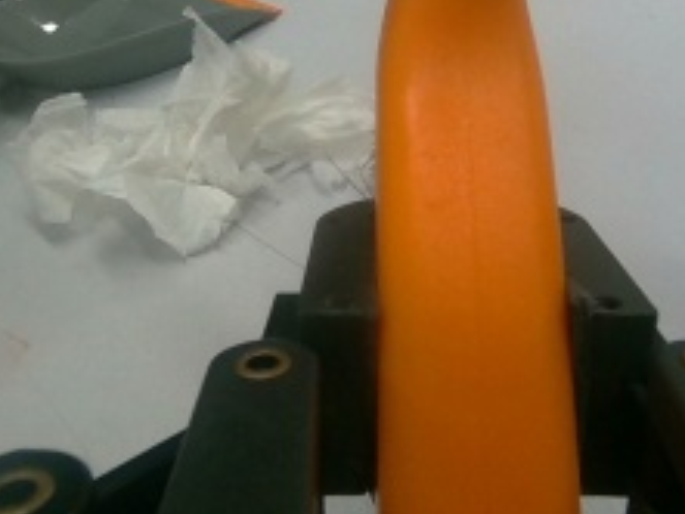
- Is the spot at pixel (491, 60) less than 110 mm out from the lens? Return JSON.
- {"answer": true}
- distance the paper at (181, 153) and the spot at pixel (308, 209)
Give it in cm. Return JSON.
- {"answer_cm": 5.9}
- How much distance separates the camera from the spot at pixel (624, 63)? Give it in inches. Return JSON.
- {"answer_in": 11.4}
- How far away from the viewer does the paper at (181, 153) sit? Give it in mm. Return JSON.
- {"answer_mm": 284}
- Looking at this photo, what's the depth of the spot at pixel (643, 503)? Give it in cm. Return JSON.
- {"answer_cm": 7.4}
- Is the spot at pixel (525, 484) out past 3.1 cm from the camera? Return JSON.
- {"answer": true}
